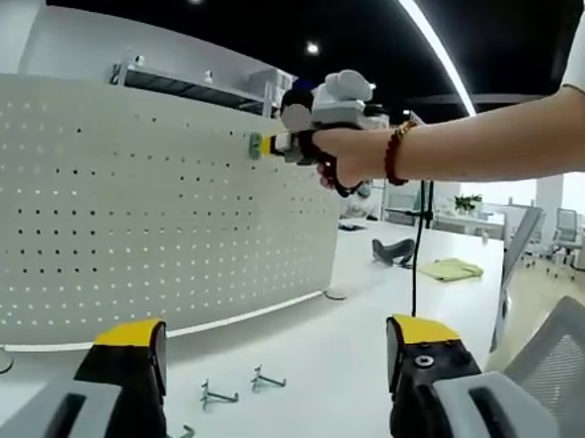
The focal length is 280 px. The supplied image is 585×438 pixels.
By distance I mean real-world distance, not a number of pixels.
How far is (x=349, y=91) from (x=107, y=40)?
2.896 m

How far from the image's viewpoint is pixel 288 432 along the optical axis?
247 millimetres

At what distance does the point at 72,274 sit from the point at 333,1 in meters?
3.306

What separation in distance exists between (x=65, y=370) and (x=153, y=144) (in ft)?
1.116

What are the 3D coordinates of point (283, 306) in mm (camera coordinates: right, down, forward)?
(-18, 188, 581)

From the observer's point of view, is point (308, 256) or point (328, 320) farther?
point (308, 256)

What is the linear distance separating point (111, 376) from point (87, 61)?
294.6cm

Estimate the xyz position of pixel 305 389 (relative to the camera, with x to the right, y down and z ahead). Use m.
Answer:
(0.022, 0.229, 0.328)

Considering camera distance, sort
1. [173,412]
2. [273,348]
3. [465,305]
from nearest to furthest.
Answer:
[173,412]
[273,348]
[465,305]

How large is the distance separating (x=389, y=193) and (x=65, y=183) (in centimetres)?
514.7

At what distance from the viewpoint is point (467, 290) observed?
2.296 feet

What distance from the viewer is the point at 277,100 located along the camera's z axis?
2.938m

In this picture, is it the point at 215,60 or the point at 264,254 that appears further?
the point at 215,60

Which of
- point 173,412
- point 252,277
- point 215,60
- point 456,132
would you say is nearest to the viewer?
point 456,132

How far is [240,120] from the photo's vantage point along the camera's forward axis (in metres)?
0.429

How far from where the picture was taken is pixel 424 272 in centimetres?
87.3

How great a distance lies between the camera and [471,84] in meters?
3.756

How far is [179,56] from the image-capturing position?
8.302 feet

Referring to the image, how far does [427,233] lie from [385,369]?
154.4 cm

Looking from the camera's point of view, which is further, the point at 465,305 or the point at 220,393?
the point at 465,305

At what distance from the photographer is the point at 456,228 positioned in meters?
3.119

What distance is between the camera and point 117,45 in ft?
6.526

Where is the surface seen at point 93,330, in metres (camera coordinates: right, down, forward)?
(-0.279, 0.171, 0.309)
